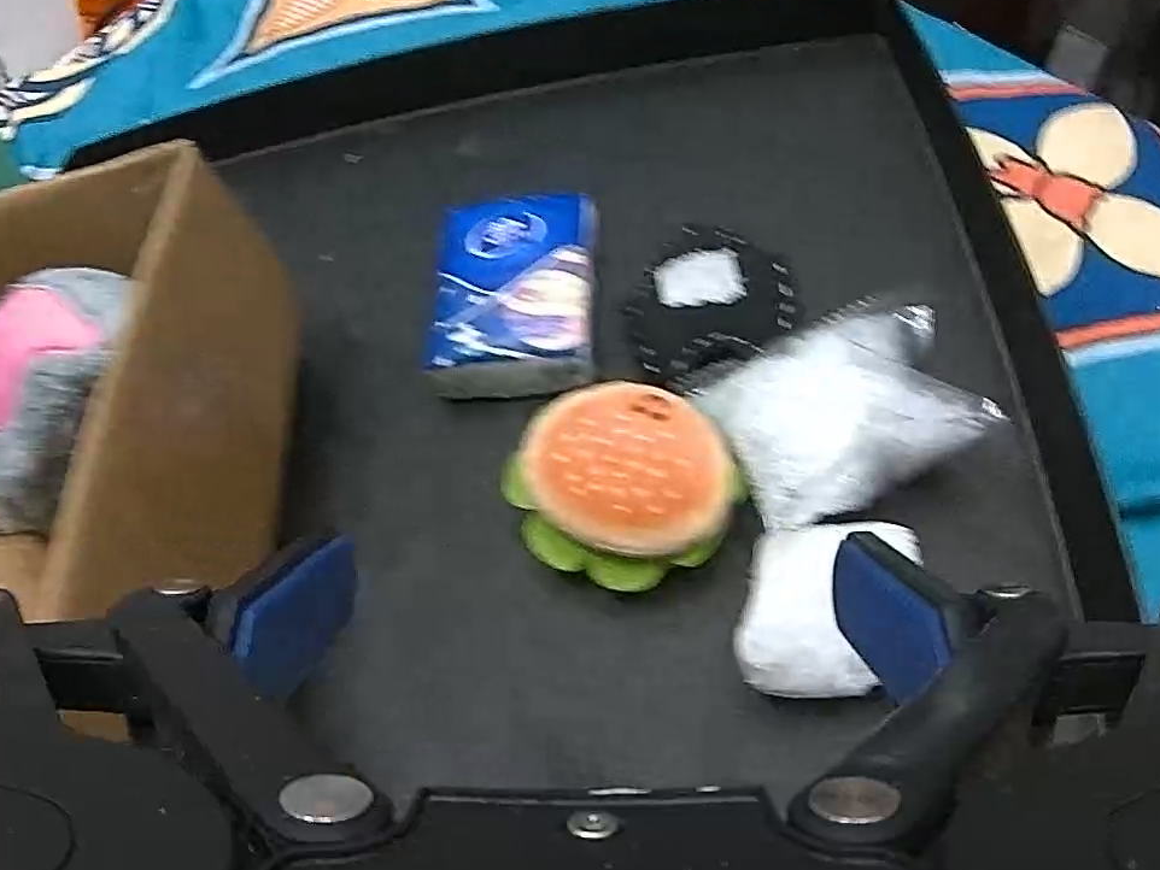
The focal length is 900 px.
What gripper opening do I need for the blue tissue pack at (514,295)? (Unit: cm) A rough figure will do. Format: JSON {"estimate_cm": 5}
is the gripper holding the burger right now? no, the gripper's jaws are open and the burger is sitting in front of them.
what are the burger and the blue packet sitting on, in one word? tray
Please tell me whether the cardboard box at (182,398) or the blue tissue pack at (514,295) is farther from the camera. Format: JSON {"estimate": "blue tissue pack"}
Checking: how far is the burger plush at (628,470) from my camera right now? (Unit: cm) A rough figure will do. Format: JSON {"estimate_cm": 22}
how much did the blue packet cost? can't tell from the photo
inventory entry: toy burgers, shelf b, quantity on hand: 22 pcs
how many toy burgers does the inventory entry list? the entry lists 22 pcs.
